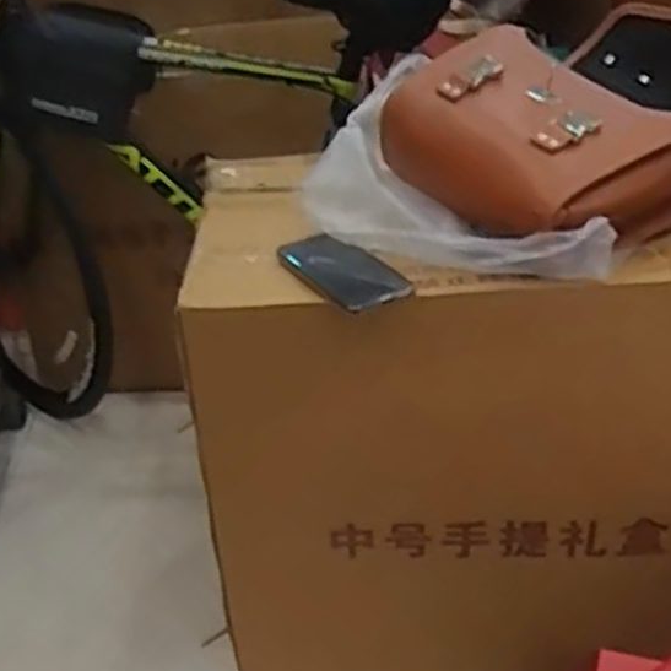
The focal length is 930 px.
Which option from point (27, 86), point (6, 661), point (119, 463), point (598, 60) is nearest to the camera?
point (598, 60)

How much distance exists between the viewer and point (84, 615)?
135.2cm

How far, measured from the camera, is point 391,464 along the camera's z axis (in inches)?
41.29

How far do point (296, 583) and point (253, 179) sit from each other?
0.531 meters

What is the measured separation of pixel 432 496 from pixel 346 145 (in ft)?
1.311

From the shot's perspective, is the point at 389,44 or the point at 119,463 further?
the point at 119,463

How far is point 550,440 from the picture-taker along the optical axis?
3.326 ft

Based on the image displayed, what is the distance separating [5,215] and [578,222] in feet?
3.709

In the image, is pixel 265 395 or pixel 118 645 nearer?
pixel 265 395

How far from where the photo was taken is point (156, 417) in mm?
1852

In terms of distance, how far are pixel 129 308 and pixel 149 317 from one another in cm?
4.3

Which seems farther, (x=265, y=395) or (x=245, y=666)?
(x=245, y=666)

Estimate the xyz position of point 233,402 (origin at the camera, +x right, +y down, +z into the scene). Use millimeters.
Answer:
(-111, 74, 1006)

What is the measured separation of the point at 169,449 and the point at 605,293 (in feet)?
3.434

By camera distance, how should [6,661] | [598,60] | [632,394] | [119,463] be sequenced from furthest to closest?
1. [119,463]
2. [6,661]
3. [598,60]
4. [632,394]

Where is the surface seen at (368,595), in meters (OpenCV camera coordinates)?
(0.044, 0.348, 1.232)

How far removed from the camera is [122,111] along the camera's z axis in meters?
1.509

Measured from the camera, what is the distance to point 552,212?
2.882 ft

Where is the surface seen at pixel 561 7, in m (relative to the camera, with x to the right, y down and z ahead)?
(0.446, -0.651, 1.972)

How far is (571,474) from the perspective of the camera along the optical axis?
102.6 cm

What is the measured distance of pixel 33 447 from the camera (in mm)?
1769

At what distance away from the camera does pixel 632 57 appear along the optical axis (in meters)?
1.152

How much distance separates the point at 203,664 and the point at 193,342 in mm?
566
